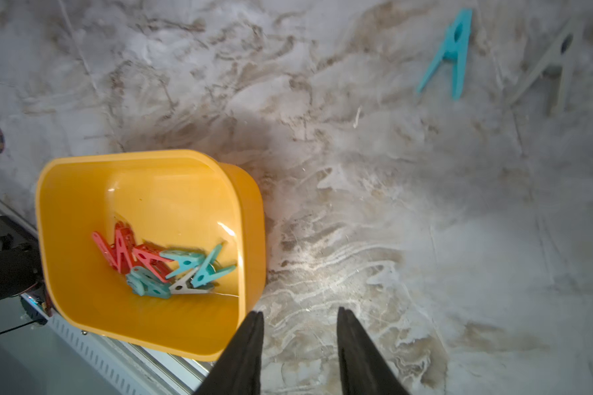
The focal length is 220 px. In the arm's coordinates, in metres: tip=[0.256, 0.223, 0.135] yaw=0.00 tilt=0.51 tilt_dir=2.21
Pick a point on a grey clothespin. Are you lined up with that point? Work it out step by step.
Grey clothespin: at (556, 62)
Going straight down, the gripper lands at: (342, 245)
Offset right in the image ~ 0.140 m
Offset up in the image ~ 0.131 m
Image right, in the arm's axes = (cos(yaw), sin(yaw)) = (cos(0.00), sin(0.00)) = (1.000, 0.000)
Image up, in the arm's axes = (-sin(yaw), cos(yaw)) = (0.000, 1.000)
Move = offset right * image right + offset up * image up = 0.140 * (1.000, 0.000) + 0.131 * (0.000, 1.000) = (0.140, 0.131) m
Goal = tip + move = (0.256, 0.223) + (0.140, 0.131) = (0.396, 0.354) m
Distance to move = sqrt(0.140**2 + 0.131**2) = 0.192 m
Lined up (within 0.02 m)? 0.192 >= 0.02, so no
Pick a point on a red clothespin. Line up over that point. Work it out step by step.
Red clothespin: at (147, 253)
Going straight down, the gripper lands at: (342, 245)
Offset right in the image ~ -0.225 m
Offset up in the image ~ -0.025 m
Image right, in the arm's axes = (cos(yaw), sin(yaw)) = (cos(0.00), sin(0.00)) = (1.000, 0.000)
Image up, in the arm's axes = (-sin(yaw), cos(yaw)) = (0.000, 1.000)
Move = offset right * image right + offset up * image up = -0.225 * (1.000, 0.000) + (-0.025) * (0.000, 1.000) = (-0.225, -0.025) m
Goal = tip + move = (0.256, 0.223) + (-0.225, -0.025) = (0.031, 0.198) m
Distance to move = sqrt((-0.225)**2 + (-0.025)**2) = 0.226 m
Already lined up (within 0.02 m)? 0.226 >= 0.02, so no
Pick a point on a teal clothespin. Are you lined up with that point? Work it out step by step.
Teal clothespin: at (452, 51)
Going straight down, the gripper lands at: (342, 245)
Offset right in the image ~ 0.079 m
Offset up in the image ~ 0.145 m
Image right, in the arm's axes = (cos(yaw), sin(yaw)) = (cos(0.00), sin(0.00)) = (1.000, 0.000)
Image up, in the arm's axes = (-sin(yaw), cos(yaw)) = (0.000, 1.000)
Move = offset right * image right + offset up * image up = 0.079 * (1.000, 0.000) + 0.145 * (0.000, 1.000) = (0.079, 0.145) m
Goal = tip + move = (0.256, 0.223) + (0.079, 0.145) = (0.335, 0.368) m
Distance to move = sqrt(0.079**2 + 0.145**2) = 0.165 m
Lined up (within 0.02 m)? 0.165 >= 0.02, so no
